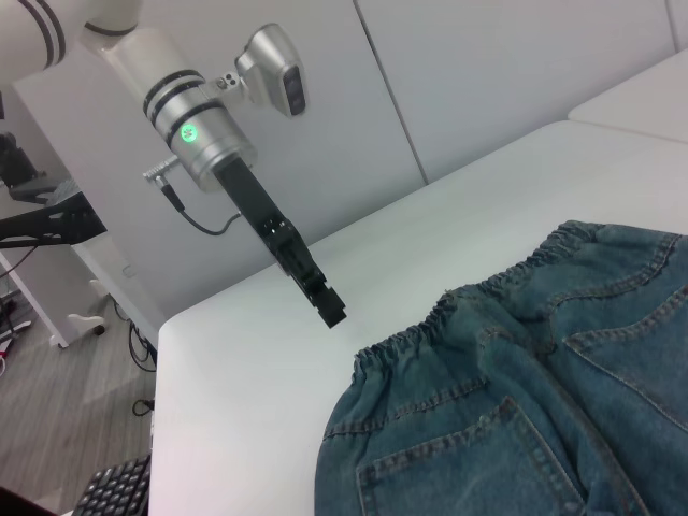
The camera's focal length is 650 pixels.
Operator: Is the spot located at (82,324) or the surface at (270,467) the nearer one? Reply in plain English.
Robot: That would be the surface at (270,467).
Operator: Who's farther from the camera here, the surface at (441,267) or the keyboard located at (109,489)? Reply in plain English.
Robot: It would be the keyboard located at (109,489).
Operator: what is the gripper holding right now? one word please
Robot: nothing
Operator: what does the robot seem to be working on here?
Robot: it looks like the robot is about to handle a piece of denim clothing laid on a white table.
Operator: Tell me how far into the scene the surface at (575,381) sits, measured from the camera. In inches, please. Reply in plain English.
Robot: Maybe 16.3 in.
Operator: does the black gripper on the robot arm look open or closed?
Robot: it looks closed
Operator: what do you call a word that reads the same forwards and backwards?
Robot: a palindrome
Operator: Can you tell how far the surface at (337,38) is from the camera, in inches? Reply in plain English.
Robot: Roughly 31.1 in from the viewpoint.
